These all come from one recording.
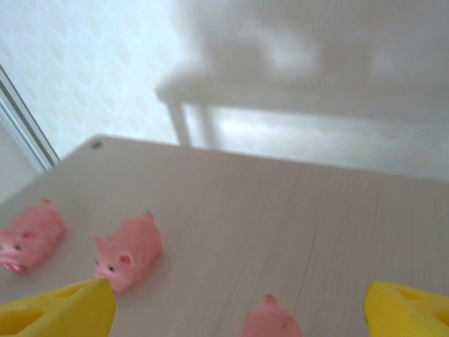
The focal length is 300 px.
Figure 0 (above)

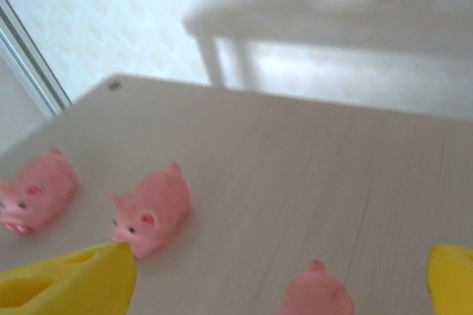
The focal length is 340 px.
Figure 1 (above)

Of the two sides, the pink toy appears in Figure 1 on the left.
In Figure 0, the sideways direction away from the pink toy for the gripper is right.
